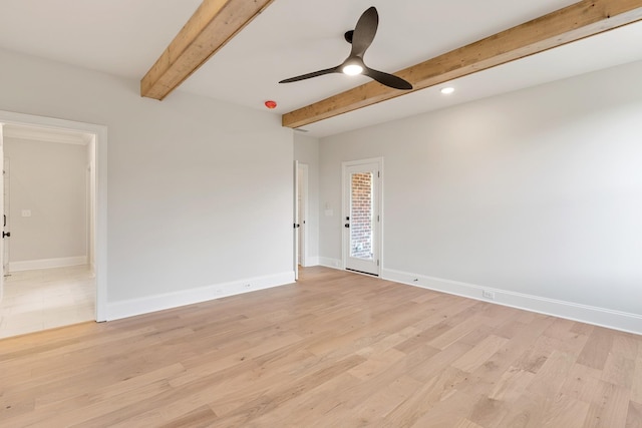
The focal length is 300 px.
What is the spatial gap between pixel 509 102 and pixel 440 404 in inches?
151

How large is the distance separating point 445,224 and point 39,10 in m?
5.12

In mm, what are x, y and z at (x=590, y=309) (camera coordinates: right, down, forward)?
(3108, 1100, 3475)

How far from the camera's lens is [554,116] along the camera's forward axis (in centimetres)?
370

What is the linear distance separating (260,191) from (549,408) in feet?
13.7

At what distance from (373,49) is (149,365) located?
354cm

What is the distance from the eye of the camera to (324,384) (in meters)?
2.30

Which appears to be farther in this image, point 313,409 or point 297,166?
point 297,166

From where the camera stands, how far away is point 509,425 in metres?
1.88

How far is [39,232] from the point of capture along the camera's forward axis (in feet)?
20.7

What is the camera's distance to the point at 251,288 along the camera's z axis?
477 centimetres

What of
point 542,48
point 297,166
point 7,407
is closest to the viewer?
point 7,407

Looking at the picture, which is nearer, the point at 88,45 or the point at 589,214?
the point at 88,45

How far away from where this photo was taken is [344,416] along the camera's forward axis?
195cm

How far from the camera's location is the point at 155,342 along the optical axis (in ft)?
9.80

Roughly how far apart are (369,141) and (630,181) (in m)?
3.64

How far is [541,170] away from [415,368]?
9.83 ft

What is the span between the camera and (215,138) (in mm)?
4379

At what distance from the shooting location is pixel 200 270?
4.25 m

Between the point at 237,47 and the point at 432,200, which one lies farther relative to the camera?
the point at 432,200

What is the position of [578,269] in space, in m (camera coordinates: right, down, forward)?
(3.05, 0.65, 3.57)

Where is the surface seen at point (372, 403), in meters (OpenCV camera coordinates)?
(0.36, 1.31, 2.08)

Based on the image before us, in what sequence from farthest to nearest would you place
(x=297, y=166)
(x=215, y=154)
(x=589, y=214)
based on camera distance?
1. (x=297, y=166)
2. (x=215, y=154)
3. (x=589, y=214)
